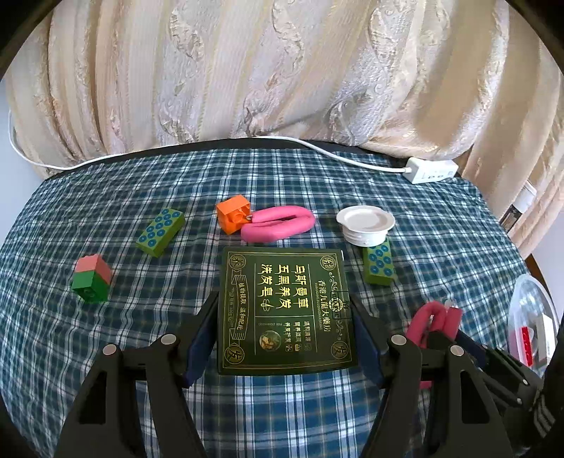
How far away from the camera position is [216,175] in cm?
30.4

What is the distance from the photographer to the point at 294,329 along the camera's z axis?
9.1 centimetres

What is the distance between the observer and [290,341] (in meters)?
0.09

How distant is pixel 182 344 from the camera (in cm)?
7.1

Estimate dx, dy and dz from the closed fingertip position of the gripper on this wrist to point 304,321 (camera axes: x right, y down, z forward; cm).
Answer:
(1.0, 0.3, -3.7)

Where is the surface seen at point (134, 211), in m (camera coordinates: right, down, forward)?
(-0.203, -0.038, 0.246)

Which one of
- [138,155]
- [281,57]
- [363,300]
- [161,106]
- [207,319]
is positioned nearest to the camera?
[207,319]

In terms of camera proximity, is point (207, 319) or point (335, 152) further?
point (335, 152)

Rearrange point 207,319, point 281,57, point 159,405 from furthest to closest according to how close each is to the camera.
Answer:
point 281,57
point 207,319
point 159,405

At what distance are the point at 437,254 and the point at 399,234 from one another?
63mm

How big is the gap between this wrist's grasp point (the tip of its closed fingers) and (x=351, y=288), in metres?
0.10

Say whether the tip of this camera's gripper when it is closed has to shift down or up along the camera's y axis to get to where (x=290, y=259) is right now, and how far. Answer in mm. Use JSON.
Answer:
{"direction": "up", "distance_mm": 25}

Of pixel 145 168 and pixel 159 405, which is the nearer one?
pixel 159 405

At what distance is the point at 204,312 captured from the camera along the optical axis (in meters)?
0.09

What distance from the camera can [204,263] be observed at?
8.03 inches

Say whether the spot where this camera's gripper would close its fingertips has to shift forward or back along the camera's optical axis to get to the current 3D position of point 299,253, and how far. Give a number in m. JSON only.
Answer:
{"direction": "back", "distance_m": 0.019}

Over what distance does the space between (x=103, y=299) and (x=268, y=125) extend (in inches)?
14.76

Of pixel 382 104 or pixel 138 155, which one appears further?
pixel 138 155

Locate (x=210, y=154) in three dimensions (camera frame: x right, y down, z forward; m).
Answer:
(-0.129, -0.151, 0.352)

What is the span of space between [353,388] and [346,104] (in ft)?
1.23

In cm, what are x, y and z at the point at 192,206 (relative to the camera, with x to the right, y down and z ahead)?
(-11.5, -4.1, 25.9)

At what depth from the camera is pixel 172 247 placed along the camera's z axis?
0.21 metres

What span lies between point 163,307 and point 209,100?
13.62 inches

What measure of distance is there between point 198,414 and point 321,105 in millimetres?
427

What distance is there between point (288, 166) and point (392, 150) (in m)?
0.21

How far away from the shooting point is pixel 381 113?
300mm

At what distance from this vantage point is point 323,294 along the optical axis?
0.336ft
